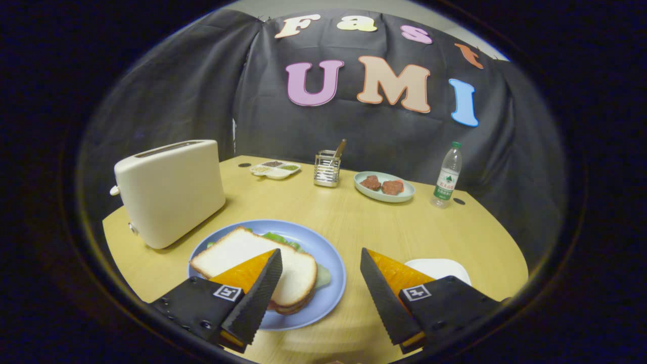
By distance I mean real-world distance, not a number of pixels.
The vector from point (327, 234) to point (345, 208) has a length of 13 centimeters.
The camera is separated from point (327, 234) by 32 centimeters.
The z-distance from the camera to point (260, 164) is 67 centimeters.
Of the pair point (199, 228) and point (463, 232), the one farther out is point (463, 232).
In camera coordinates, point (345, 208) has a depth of 43 centimeters.
